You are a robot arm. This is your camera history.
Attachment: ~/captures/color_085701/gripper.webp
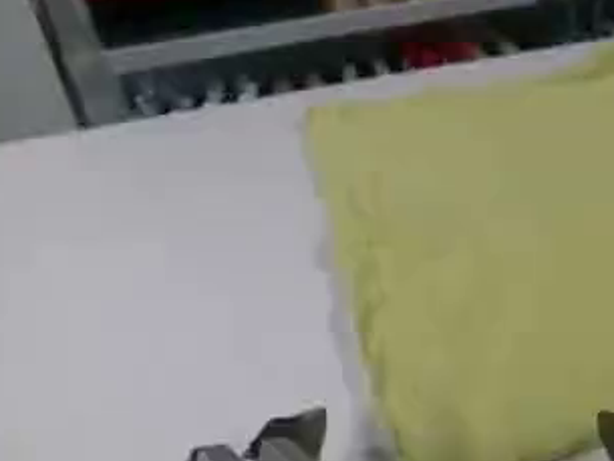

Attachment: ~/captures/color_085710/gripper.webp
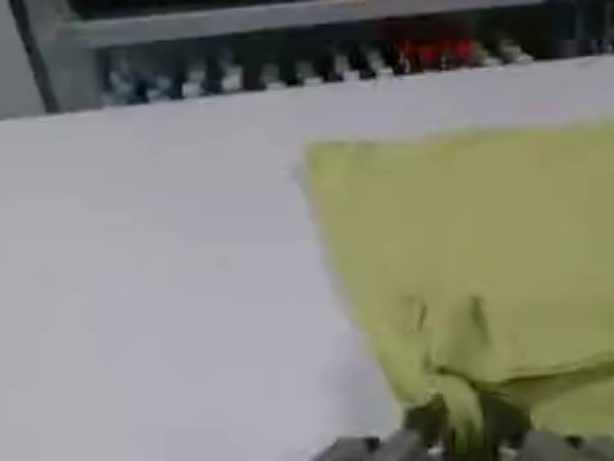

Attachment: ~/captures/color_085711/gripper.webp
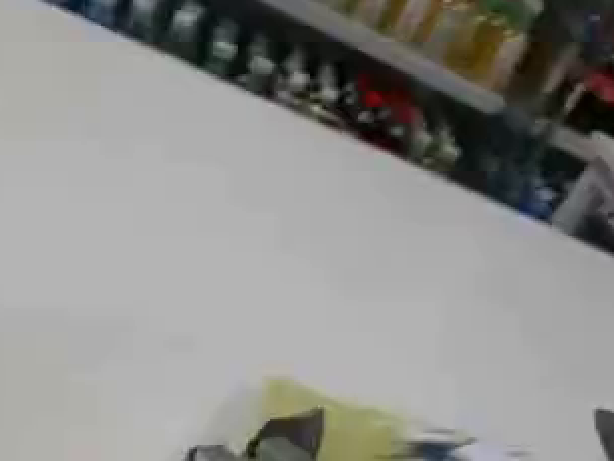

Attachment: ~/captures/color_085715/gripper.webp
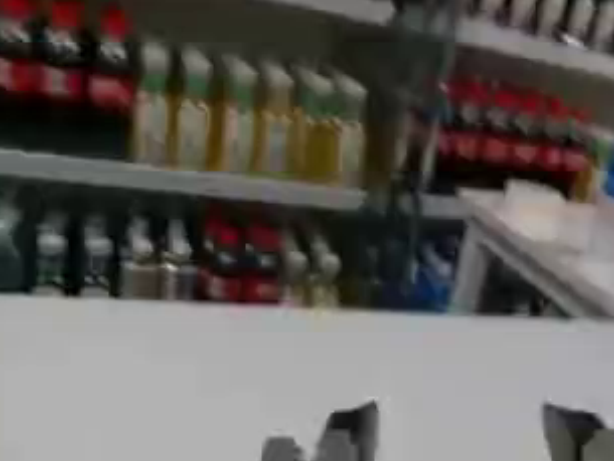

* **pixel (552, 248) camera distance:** 93.9 cm
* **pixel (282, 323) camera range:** 55.2 cm
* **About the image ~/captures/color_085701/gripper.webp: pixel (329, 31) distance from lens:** 131.2 cm
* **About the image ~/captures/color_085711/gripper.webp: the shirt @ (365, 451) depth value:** 31.3 cm
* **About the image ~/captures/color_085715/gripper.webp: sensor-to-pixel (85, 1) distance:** 141.1 cm
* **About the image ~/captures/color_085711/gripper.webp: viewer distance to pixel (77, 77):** 49.1 cm
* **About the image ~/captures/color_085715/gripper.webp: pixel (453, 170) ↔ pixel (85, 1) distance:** 80.1 cm
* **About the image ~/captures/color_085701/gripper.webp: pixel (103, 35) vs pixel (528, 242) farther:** pixel (103, 35)
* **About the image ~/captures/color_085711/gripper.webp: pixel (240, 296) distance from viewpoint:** 37.4 cm
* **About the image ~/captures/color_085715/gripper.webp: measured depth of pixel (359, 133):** 130.8 cm
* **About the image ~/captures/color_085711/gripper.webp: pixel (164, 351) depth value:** 31.7 cm
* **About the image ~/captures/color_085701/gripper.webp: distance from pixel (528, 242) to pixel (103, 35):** 117.1 cm
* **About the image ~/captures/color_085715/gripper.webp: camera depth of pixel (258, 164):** 128.2 cm
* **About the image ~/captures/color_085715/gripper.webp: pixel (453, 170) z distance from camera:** 138.8 cm
